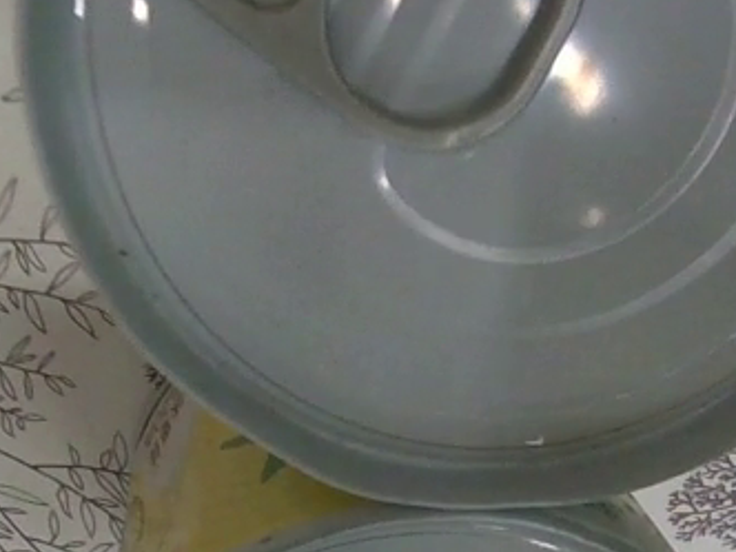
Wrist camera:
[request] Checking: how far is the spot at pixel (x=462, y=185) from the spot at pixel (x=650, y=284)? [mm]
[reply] 18 mm
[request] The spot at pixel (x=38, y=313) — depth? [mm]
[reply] 128 mm
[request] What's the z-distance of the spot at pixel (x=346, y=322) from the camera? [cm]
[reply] 6.9 cm
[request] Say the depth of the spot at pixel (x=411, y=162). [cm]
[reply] 6.5 cm
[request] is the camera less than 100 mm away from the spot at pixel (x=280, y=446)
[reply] yes
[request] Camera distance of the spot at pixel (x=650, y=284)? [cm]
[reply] 7.1 cm
